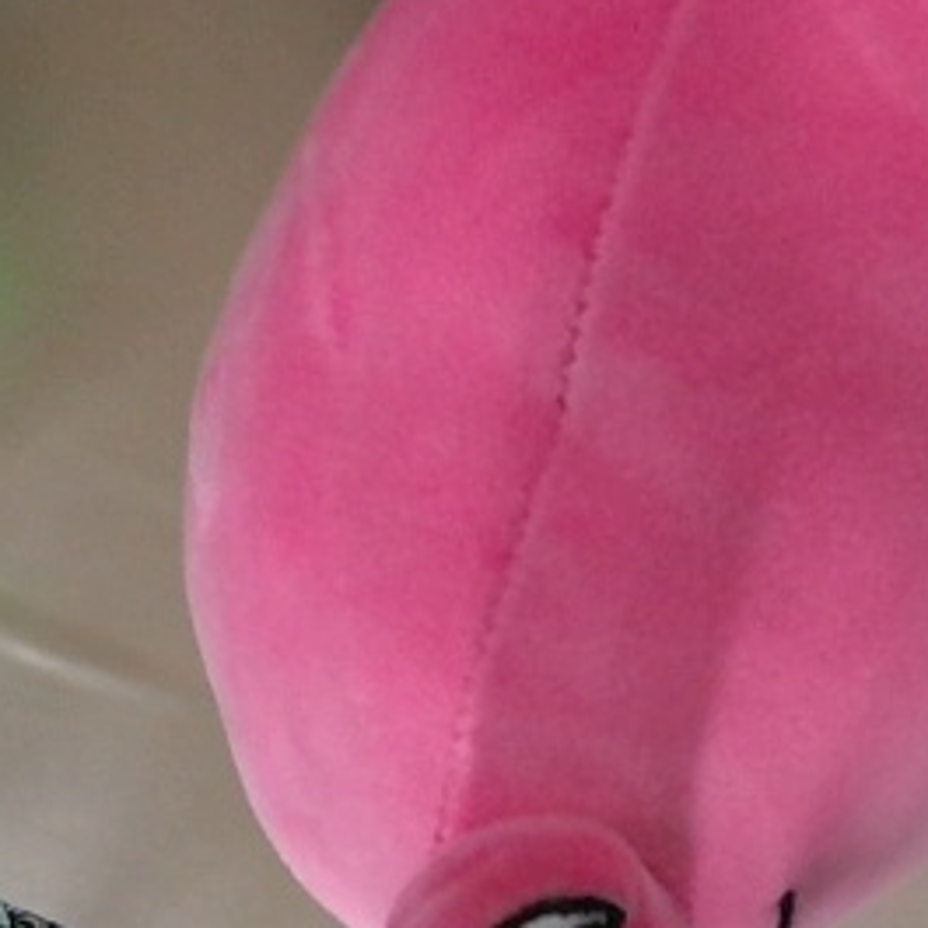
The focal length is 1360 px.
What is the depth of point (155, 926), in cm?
135.8
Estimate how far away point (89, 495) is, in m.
0.82
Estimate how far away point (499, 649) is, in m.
0.15
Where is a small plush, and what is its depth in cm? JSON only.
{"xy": [667, 467], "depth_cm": 15.0}
